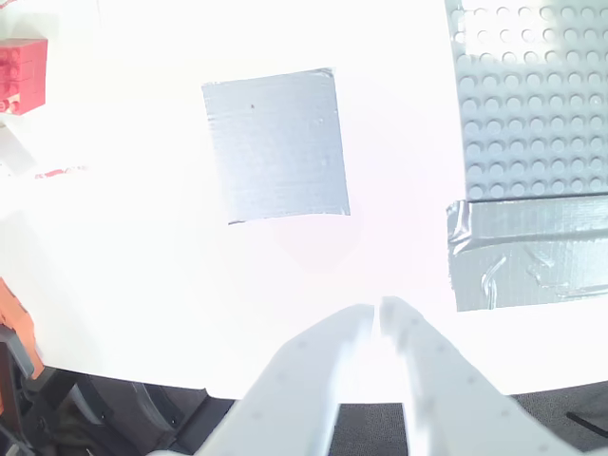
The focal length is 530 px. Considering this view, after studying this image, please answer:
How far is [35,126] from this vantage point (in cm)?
20.9

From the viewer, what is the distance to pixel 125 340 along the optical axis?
0.829 feet

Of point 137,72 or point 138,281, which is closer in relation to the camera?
point 137,72

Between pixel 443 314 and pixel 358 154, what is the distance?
77mm

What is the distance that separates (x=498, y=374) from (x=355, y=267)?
0.09 meters

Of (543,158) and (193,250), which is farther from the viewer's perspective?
(193,250)

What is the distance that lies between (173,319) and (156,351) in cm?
2.9

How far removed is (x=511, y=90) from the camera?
0.554 feet

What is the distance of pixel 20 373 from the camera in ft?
0.84

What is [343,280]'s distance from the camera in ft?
0.70

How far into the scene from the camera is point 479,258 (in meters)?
0.20

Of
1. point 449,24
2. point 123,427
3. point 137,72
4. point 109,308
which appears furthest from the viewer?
point 123,427

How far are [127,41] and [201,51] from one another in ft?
0.12

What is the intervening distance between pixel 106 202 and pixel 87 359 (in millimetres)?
116

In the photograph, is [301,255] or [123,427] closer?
[301,255]

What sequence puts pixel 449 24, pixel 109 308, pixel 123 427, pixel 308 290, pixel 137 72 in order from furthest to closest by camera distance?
1. pixel 123 427
2. pixel 109 308
3. pixel 308 290
4. pixel 137 72
5. pixel 449 24

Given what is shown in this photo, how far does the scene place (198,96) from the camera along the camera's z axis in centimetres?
19.1

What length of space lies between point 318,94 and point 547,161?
0.09 metres

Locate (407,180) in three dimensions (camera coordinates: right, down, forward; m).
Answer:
(0.027, -0.010, 0.191)

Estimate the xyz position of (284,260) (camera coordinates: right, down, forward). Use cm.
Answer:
(-2.0, 2.1, 21.3)

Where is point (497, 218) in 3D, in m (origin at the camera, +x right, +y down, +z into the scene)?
(0.062, 0.004, 0.189)

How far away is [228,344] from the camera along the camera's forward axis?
23.8 cm

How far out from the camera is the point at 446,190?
0.620ft
